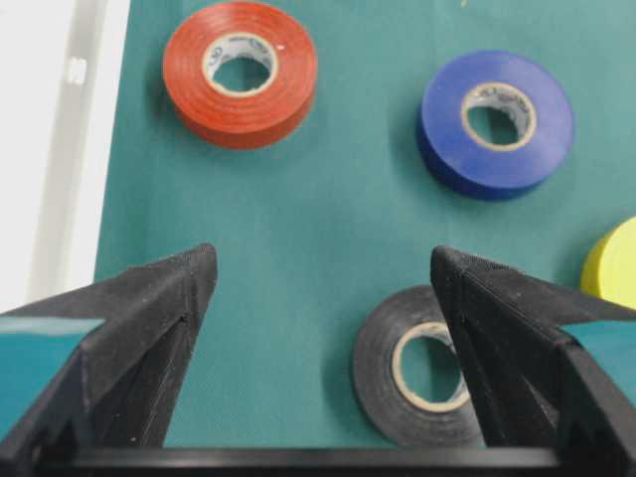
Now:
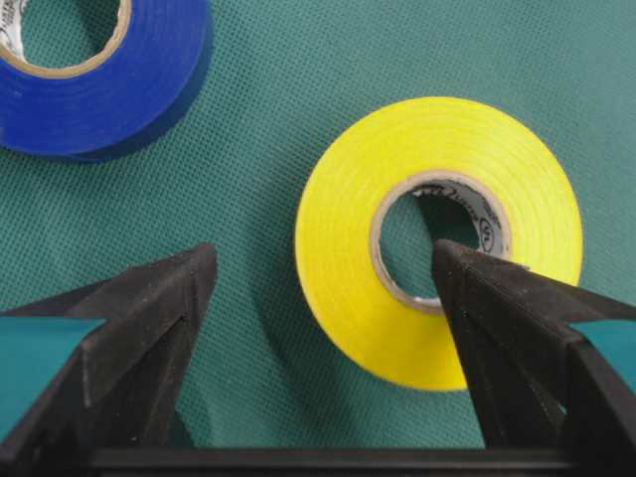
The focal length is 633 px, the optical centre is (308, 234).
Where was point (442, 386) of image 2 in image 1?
out of view
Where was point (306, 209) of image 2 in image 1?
[609, 249]
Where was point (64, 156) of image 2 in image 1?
[482, 187]
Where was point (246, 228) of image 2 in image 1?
[556, 258]
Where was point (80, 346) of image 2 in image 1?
on the gripper
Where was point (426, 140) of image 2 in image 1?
out of view
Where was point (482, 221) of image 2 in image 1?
out of view
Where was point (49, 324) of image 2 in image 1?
on the gripper
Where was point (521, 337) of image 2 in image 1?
on the gripper
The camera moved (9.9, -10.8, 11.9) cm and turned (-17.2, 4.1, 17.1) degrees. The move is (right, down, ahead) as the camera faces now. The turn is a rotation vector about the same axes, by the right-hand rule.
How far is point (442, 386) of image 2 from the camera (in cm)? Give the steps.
In image 1: out of view, so can't triangulate
Estimated depth ≈ 15.6 cm
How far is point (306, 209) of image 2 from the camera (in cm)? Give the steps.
In image 1: (609, 249)
Lens distortion: small
Without the rotation = (609, 249) rotated by (17.2, -4.1, -17.1) degrees = (534, -27)
Shift in y = -27 - 209 = -236 px
Pixels from centre = -27 - 234 = -261 px
Depth = (focal length * move down - pixels from centre * move ahead) / shift = (633 * (-10.8) - (-261) * 11.9) / (-236) = (-6836.4 - (-3105.9)) / (-236) = -3730.5 / (-236) = 15.8 cm
